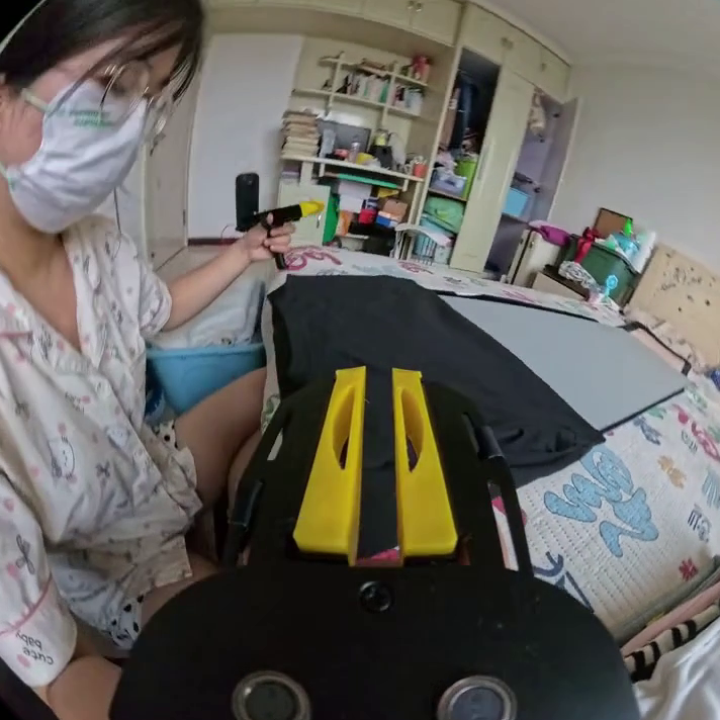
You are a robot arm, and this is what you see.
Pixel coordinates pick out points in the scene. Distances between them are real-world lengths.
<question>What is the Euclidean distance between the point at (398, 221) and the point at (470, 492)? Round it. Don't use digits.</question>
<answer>Three hundred thirty centimetres</answer>
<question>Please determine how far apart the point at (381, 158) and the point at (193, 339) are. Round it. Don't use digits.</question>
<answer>Two hundred ninety-four centimetres</answer>
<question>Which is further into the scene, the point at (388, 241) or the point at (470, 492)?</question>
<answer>The point at (388, 241)</answer>
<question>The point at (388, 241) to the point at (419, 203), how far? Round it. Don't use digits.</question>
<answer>Fifty-four centimetres</answer>
